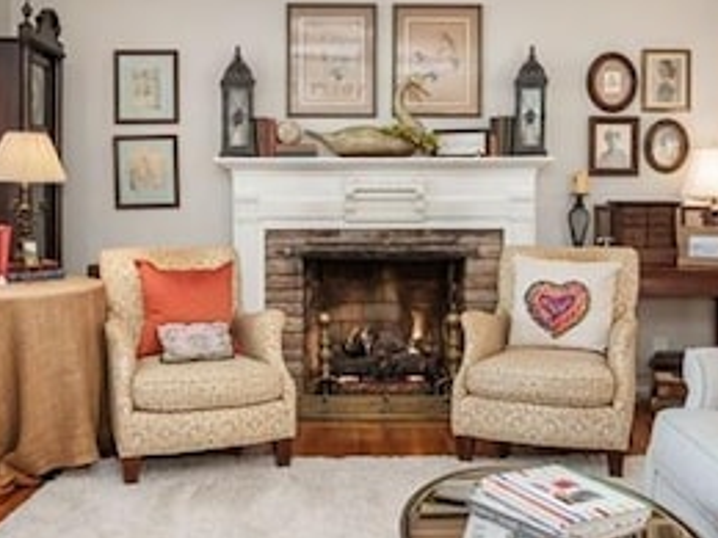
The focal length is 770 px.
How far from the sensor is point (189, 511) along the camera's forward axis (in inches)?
111

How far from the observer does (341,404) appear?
4.18 metres

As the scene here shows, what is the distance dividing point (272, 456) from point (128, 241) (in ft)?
5.77

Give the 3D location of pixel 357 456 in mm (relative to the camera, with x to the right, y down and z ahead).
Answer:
(-5, 804, 3445)

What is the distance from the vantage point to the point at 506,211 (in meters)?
4.20

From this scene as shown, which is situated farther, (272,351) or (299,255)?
(299,255)

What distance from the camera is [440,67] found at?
4366 millimetres

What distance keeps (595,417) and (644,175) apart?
1.89 metres

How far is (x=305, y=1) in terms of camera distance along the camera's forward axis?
4.34 meters

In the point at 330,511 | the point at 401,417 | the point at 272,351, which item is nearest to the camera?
the point at 330,511

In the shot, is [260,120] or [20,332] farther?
[260,120]

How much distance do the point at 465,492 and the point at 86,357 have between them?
189 centimetres

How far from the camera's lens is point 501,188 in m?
4.19

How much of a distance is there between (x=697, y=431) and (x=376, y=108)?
274cm

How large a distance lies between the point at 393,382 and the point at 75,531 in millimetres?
2038

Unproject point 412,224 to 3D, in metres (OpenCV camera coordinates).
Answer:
(0.29, -0.25, 4.19)

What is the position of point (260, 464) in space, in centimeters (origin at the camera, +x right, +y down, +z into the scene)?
(-41, 80, 329)

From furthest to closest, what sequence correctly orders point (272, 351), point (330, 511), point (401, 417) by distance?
1. point (401, 417)
2. point (272, 351)
3. point (330, 511)

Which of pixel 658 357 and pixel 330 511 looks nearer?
pixel 330 511

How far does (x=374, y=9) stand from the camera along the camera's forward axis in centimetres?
434

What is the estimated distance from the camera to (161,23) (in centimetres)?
435

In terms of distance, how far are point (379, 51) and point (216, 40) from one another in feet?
3.09

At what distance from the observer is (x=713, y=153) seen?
4.07m
